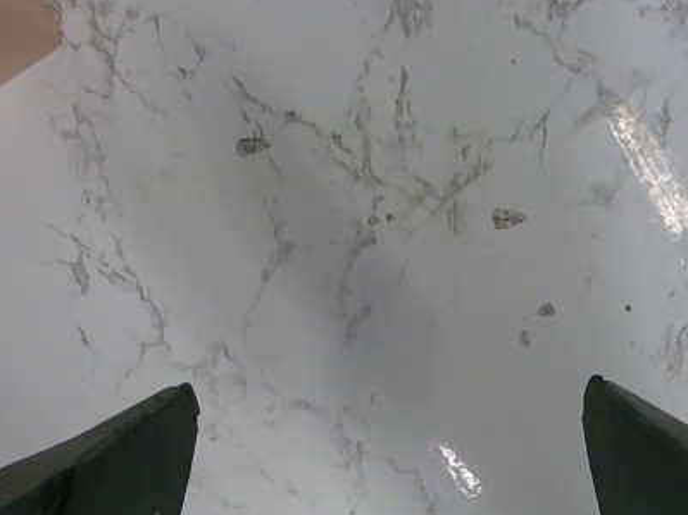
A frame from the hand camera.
(1) between the point at (454, 310) and the point at (142, 440) which is further from camera
Solution: the point at (454, 310)
